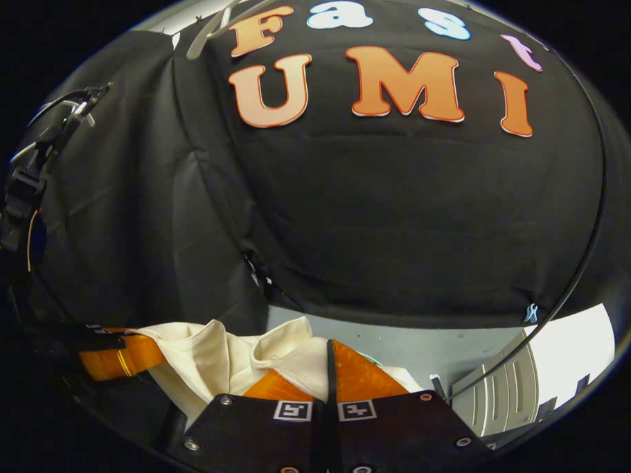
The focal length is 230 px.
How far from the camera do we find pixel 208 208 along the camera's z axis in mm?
808

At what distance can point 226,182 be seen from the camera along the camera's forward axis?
0.813 metres

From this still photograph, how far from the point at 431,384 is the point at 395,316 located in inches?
17.85

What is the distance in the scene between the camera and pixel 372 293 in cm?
93.0

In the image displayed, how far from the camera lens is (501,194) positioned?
56.6 cm

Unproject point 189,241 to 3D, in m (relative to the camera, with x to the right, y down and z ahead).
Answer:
(-0.511, 0.020, 0.793)

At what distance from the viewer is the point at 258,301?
3.293ft

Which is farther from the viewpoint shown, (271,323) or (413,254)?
(271,323)

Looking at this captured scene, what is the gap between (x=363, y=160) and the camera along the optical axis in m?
0.672

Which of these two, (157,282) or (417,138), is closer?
(417,138)

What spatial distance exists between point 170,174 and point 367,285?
96.7cm

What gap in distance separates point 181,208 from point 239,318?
0.643 metres

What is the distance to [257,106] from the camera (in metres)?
0.662

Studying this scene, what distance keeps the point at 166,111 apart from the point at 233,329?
1.160m

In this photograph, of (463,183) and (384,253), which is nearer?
(463,183)

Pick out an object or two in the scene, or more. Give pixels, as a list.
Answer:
- shirt [208, 366]

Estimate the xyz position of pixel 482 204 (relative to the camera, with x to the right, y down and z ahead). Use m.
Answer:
(0.587, -0.132, 0.610)

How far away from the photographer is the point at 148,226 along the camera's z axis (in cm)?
69.2
